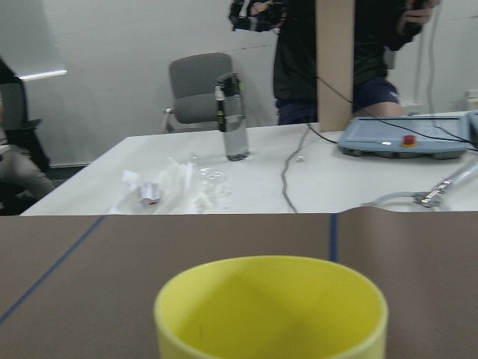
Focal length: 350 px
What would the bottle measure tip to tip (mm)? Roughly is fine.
243 mm
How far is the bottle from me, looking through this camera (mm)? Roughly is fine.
965 mm
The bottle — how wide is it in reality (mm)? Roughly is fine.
73 mm
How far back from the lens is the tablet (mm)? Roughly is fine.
846 mm
